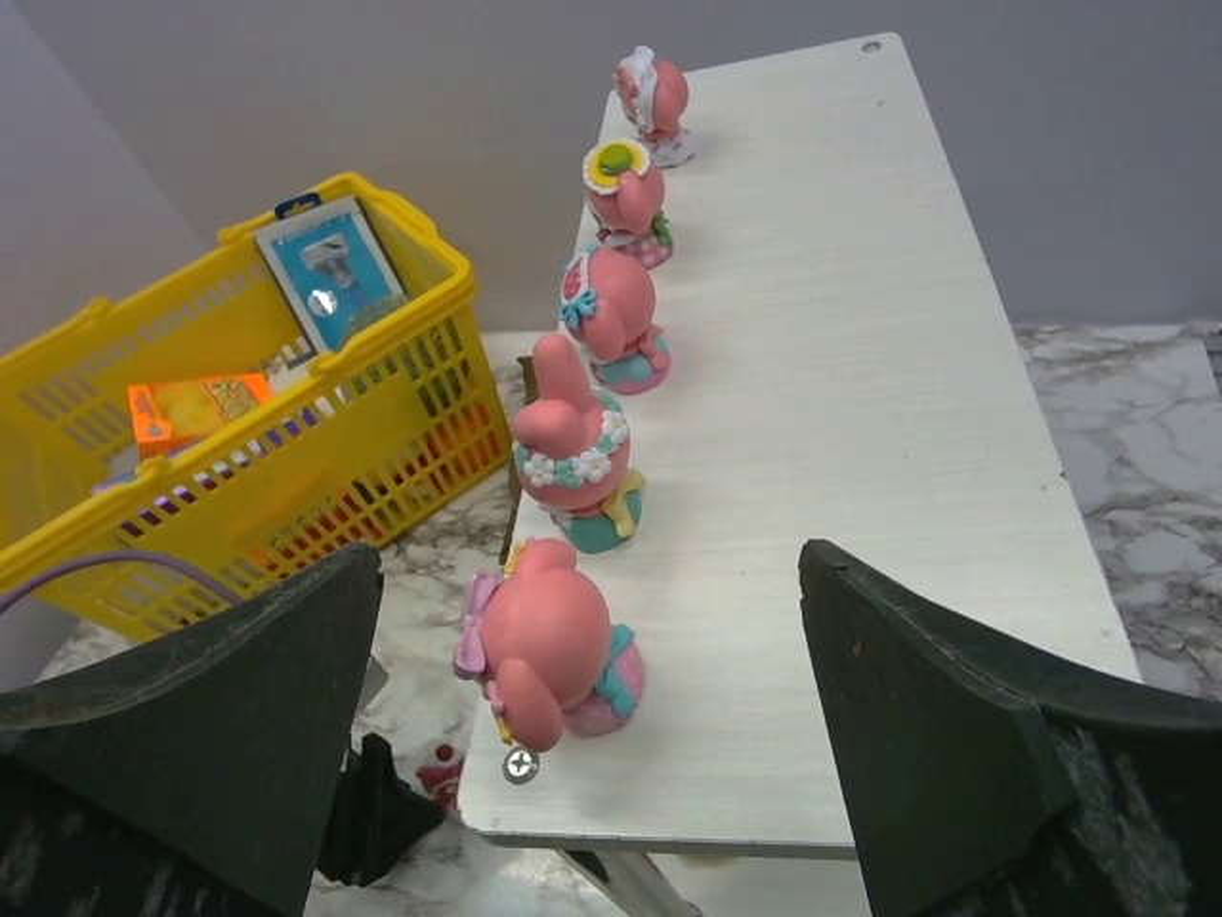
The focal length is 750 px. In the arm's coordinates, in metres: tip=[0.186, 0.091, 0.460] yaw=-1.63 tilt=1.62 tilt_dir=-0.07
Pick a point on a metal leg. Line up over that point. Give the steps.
Metal leg: at (631, 879)
Where the gripper would land: (680, 757)
Error right in the picture ≈ -0.050 m
Error up in the picture ≈ 0.005 m, ignoring height (the point only appears below the landing spot because of the viewpoint)
Picture right, in the arm's axes = (cos(yaw), sin(yaw)) = (cos(-1.63), sin(-1.63)) = (-0.059, -0.998)
Picture up, in the arm's axes = (-sin(yaw), cos(yaw)) = (0.998, -0.059)
Move = error right · picture right + error up · picture up = -0.050 · (-0.059, -0.998) + 0.005 · (0.998, -0.059) = (0.008, 0.050) m
New position = tip + move = (0.186, 0.091) + (0.008, 0.050) = (0.194, 0.141) m
Distance to move = √(0.008² + 0.050²) = 0.051 m
Lined up to begin with (within 0.02 m)? 0.051 ≥ 0.02, so no
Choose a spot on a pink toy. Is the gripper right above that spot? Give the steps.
Pink toy: at (558, 669)
Where the gripper would land: (680, 757)
Error right in the picture ≈ -0.023 m
Error up in the picture ≈ 0.008 m
Picture right, in the arm's axes = (cos(yaw), sin(yaw)) = (cos(-1.63), sin(-1.63)) = (-0.059, -0.998)
Picture up, in the arm's axes = (-sin(yaw), cos(yaw)) = (0.998, -0.059)
Move = error right · picture right + error up · picture up = -0.023 · (-0.059, -0.998) + 0.008 · (0.998, -0.059) = (0.009, 0.022) m
New position = tip + move = (0.186, 0.091) + (0.009, 0.022) = (0.195, 0.113) m
Distance to move = √(0.009² + 0.022²) = 0.024 m
Lined up (within 0.02 m)? 0.024 ≥ 0.02, so no
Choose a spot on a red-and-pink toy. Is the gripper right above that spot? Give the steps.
Red-and-pink toy: at (652, 86)
Where the gripper would land: (680, 757)
Error right in the picture ≈ 0.017 m, ignoring height (the point only appears left of the landing spot because of the viewpoint)
Error up in the picture ≈ 0.341 m
Picture right, in the arm's axes = (cos(yaw), sin(yaw)) = (cos(-1.63), sin(-1.63)) = (-0.059, -0.998)
Picture up, in the arm's axes = (-sin(yaw), cos(yaw)) = (0.998, -0.059)
Move = error right · picture right + error up · picture up = 0.017 · (-0.059, -0.998) + 0.341 · (0.998, -0.059) = (0.339, -0.037) m
New position = tip + move = (0.186, 0.091) + (0.339, -0.037) = (0.525, 0.054) m
Distance to move = √(0.339² + (-0.037)²) = 0.341 m
Lined up (within 0.02 m)? 0.341 ≥ 0.02, so no
